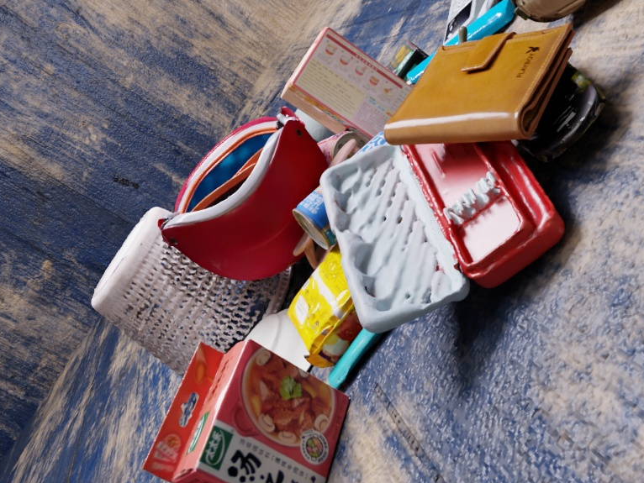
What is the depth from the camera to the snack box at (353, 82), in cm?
85.2
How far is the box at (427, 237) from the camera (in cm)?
58.5
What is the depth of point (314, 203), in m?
0.744
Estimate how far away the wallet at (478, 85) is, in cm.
59.1
